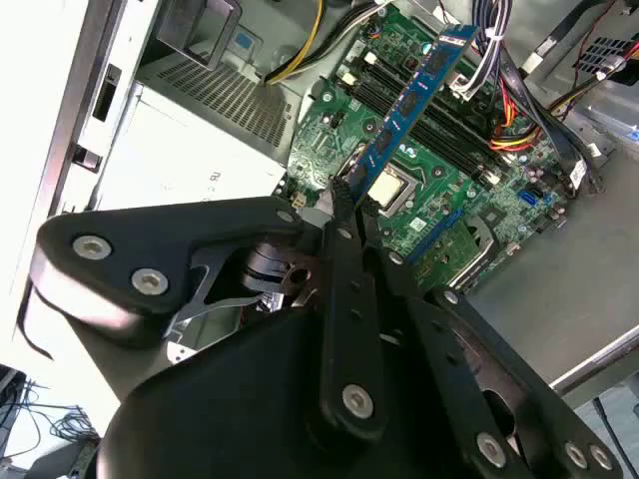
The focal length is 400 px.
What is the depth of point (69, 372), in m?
0.069
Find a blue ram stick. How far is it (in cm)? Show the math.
Pixel: (453, 40)
Endpoints: (350, 190), (463, 26)
Span in the image = sqrt((463 - 350)**2 + (190 - 26)**2) = 199 px
Real span ~ 7.4 cm
Distance = focal length * real span / span in the image = 400 * 7.4 / 199 = 14.9 cm
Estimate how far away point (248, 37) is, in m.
0.305
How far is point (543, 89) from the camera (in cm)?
31.5
